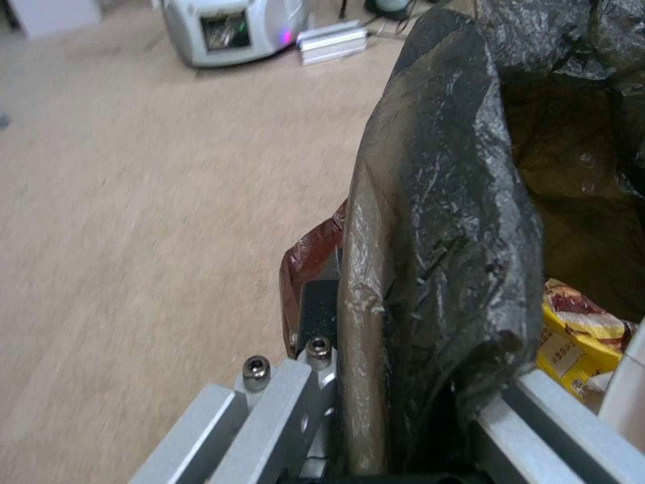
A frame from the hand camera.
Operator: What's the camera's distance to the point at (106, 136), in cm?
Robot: 103.3
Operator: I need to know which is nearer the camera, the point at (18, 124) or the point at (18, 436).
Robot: point at (18, 436)
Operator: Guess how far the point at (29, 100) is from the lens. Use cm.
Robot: 123.4
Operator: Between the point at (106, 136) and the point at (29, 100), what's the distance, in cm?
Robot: 49.8
